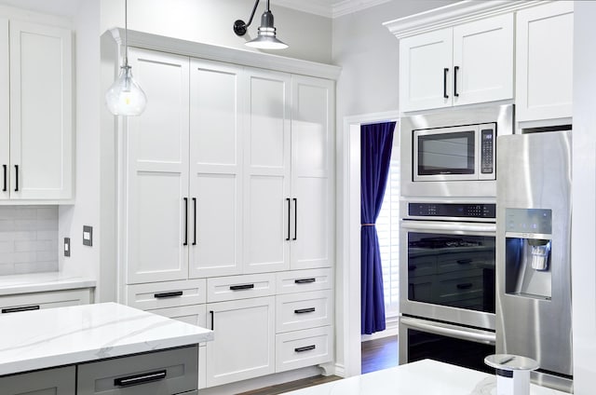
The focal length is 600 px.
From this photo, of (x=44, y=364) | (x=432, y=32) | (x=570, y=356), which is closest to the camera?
(x=44, y=364)

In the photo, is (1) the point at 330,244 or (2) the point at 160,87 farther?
(1) the point at 330,244

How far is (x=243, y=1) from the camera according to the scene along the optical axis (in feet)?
14.4

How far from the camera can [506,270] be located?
296cm

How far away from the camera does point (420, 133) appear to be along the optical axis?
11.4ft

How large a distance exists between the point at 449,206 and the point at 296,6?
7.20 feet

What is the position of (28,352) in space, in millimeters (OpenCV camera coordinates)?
(-843, 485, 1875)

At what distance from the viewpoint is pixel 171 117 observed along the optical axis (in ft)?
12.8

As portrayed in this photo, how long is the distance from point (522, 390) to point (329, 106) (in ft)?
12.1

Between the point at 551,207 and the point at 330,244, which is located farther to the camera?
the point at 330,244

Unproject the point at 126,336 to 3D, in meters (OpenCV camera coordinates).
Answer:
(-0.60, 0.49, 2.10)

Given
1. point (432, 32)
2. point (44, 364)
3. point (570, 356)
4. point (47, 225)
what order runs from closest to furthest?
point (44, 364) → point (570, 356) → point (432, 32) → point (47, 225)

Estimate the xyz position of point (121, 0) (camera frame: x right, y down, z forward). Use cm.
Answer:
(-112, -125, 379)

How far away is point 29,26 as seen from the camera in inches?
148

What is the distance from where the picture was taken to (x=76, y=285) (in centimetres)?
362

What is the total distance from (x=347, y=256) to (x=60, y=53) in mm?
2537

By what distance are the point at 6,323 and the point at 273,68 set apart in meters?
2.74

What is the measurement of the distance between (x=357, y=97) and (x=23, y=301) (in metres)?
2.74

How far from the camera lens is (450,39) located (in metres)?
3.34

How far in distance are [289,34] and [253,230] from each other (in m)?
1.56

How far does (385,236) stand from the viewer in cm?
622

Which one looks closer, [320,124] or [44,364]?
[44,364]

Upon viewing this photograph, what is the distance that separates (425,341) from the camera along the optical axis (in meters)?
3.42
